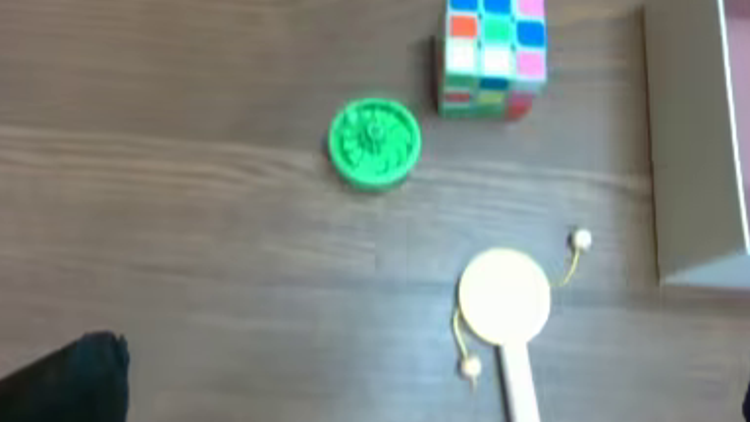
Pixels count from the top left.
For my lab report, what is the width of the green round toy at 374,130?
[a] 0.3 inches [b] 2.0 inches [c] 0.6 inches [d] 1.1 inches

b

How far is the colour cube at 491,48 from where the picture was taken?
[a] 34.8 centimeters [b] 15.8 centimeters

a

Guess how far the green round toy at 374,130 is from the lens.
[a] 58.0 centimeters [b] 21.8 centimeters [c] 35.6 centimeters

c

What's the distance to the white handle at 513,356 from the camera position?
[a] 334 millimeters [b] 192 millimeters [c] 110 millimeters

a

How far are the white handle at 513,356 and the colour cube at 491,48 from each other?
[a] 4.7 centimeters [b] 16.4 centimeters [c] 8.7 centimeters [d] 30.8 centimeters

b

